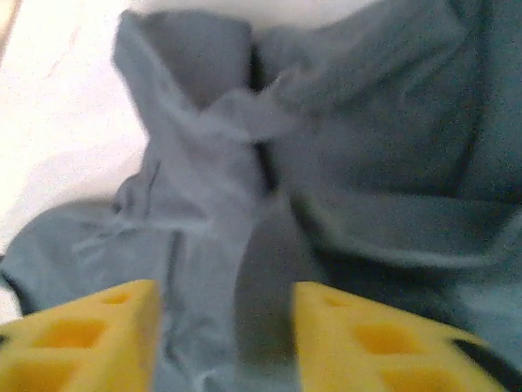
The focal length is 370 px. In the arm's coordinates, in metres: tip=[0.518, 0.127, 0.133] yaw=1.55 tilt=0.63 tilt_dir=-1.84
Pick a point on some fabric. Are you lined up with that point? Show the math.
Fabric: pixel (345, 155)
Spot straight below the gripper: (353, 182)
Gap right in the image ≈ -0.005 m
Gap up in the image ≈ 0.012 m
Image right, in the arm's axes = (cos(yaw), sin(yaw)) = (cos(1.55), sin(1.55)) = (0.021, 1.000)
Image up, in the arm's axes = (-sin(yaw), cos(yaw)) = (-1.000, 0.021)
Move = gap right * image right + gap up * image up = -0.005 * (0.021, 1.000) + 0.012 * (-1.000, 0.021) = (-0.012, -0.005) m
New position = tip + move = (0.518, 0.127) + (-0.012, -0.005) = (0.506, 0.122) m
Distance to move = sqrt((-0.012)^2 + (-0.005)^2) = 0.013 m
Lined up (within 0.02 m)? 0.013 < 0.02, so yes
